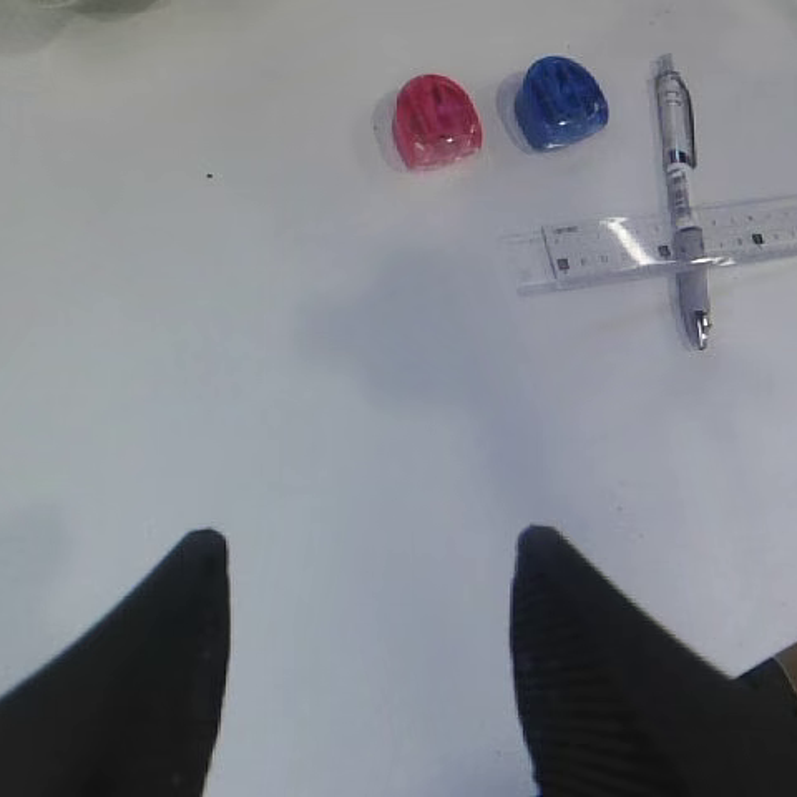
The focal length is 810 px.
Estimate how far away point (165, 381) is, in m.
0.34
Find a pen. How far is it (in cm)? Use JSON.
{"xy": [673, 95], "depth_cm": 39.3}
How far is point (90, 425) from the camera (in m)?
0.34
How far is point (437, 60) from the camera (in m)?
0.40
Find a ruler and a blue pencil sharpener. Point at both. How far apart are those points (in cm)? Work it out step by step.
Ruler: at (616, 248), depth ≈ 36.3 cm
Blue pencil sharpener: at (562, 107), depth ≈ 37.6 cm
Offset across the image ≈ 7.0 cm
Depth offset = 37.6 - 36.3 = 1.3 cm
Distance = √(offset across the image² + depth offset²) = √(7.0² + 1.3²) = 7.1 cm
